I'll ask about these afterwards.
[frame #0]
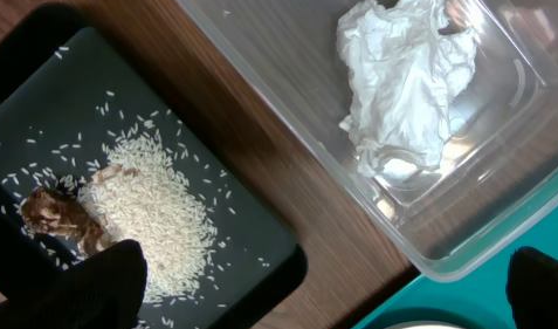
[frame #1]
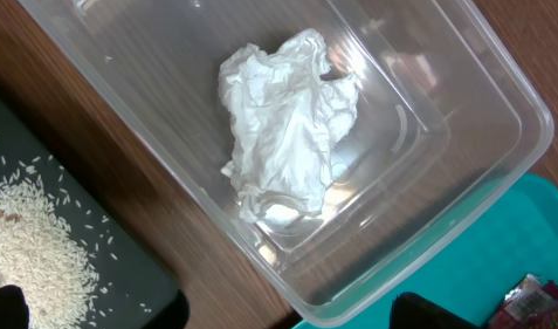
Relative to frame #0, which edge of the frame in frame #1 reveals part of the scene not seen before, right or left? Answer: right
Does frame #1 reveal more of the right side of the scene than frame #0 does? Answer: yes
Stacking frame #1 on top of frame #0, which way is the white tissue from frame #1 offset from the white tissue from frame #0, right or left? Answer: left
